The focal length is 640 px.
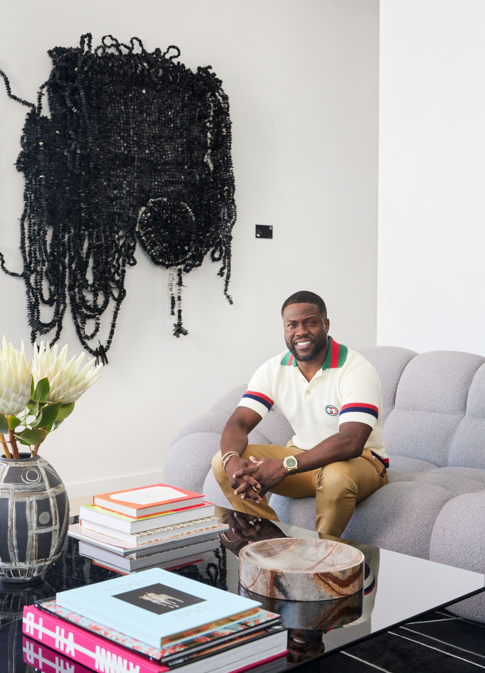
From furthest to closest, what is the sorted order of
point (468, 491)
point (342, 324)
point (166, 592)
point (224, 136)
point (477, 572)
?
point (342, 324)
point (224, 136)
point (468, 491)
point (477, 572)
point (166, 592)

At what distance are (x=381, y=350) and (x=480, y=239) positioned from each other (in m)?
0.76

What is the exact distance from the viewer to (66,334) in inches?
125

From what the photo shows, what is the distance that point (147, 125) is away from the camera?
3.29 meters

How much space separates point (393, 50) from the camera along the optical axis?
10.9 ft

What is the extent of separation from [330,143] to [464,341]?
5.57 feet

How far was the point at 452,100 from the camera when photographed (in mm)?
3070

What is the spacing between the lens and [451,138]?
3.08 m

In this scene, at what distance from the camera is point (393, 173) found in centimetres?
335

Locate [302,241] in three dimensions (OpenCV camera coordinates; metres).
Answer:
(0.37, -0.59, 3.99)

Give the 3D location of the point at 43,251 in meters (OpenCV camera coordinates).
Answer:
(-0.94, -0.40, 3.03)

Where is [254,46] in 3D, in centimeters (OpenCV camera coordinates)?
(7, -168, 374)

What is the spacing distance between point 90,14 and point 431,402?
2458mm

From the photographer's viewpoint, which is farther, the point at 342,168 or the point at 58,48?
the point at 342,168

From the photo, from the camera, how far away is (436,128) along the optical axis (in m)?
3.14

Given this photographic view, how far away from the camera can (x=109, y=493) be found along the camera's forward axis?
1429mm

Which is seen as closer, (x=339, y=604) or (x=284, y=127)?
(x=339, y=604)

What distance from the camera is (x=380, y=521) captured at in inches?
69.5

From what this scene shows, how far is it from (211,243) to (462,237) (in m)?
1.31

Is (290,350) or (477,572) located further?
(290,350)

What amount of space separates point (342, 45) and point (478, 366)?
8.51ft

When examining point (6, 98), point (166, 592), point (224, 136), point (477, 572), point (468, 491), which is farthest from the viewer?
point (224, 136)

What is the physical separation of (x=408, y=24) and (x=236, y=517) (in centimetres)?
273
